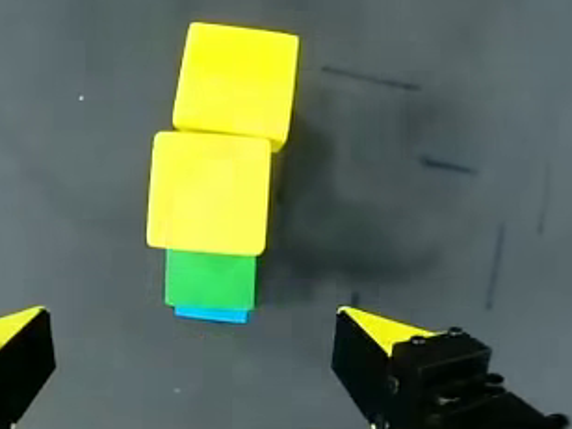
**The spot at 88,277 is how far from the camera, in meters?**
0.181 m

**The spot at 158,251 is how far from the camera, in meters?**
0.184 m

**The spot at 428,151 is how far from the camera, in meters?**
0.195 m

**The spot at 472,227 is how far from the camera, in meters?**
0.200 m

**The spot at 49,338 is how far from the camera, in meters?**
0.096 m

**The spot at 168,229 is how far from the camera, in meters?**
0.096 m

